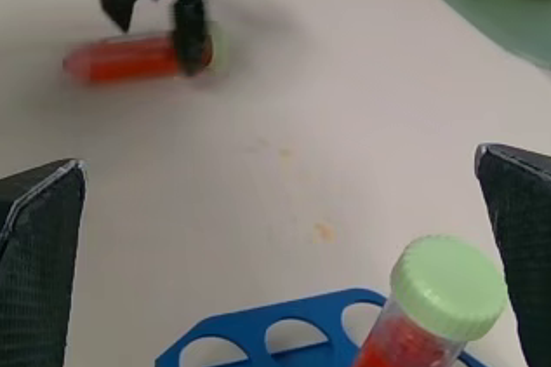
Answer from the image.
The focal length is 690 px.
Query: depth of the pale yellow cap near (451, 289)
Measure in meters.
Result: The depth is 0.202 m.
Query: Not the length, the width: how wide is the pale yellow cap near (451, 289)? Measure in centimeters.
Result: That'd be about 3.2 cm.
